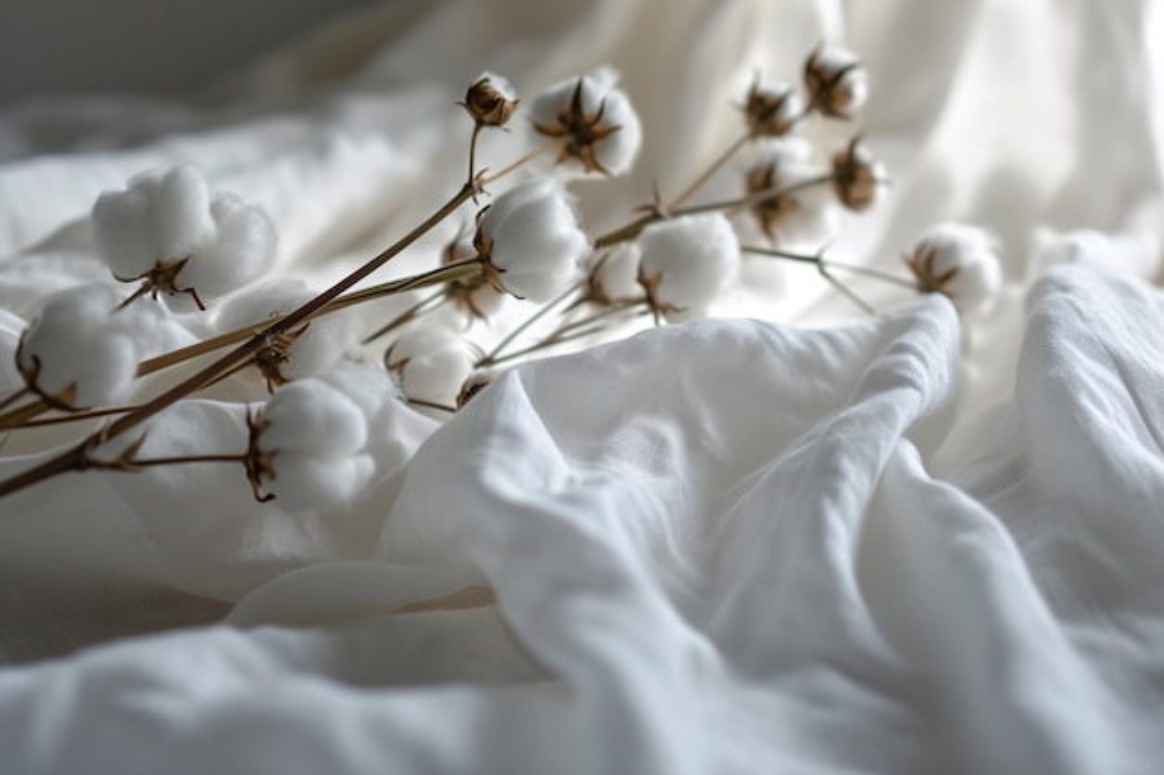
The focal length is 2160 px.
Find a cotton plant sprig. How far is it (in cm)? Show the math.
Position in the image: (926, 266)
Edges: (742, 249), (1001, 268)
Span in pixels = sqrt((1001 - 742)**2 + (268 - 249)**2) = 260 px
Actual span ~ 9.4 cm
Distance = focal length * actual span / span in pixels = 2160 * 9.4 / 260 = 78.1 cm
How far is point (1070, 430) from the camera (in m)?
0.632
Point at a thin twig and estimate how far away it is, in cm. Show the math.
Position in the image: (525, 326)
Edges: (475, 367), (581, 285)
Span in pixels = sqrt((581 - 475)**2 + (367 - 285)**2) = 134 px
Actual span ~ 4.4 cm
Distance = focal length * actual span / span in pixels = 2160 * 4.4 / 134 = 70.9 cm
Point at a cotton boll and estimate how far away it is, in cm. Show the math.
Position in the image: (181, 236)
Edges: (93, 218), (272, 257)
Span in pixels = sqrt((272 - 93)**2 + (257 - 218)**2) = 183 px
Actual span ~ 5.1 cm
Distance = focal length * actual span / span in pixels = 2160 * 5.1 / 183 = 60.2 cm
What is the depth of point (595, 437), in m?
0.645
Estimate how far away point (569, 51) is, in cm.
101.0
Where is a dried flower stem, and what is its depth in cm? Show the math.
Position in the image: (331, 307)
Edges: (0, 419), (476, 262)
Span in pixels = sqrt((476 - 0)**2 + (419 - 262)**2) = 501 px
Actual span ~ 14.7 cm
Distance = focal length * actual span / span in pixels = 2160 * 14.7 / 501 = 63.4 cm
